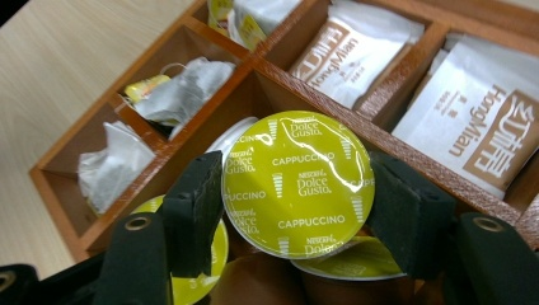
the lid at [298, 176] width (real) (millimetres)	45
the lid at [298, 176] distance from lens (millimetres)	81
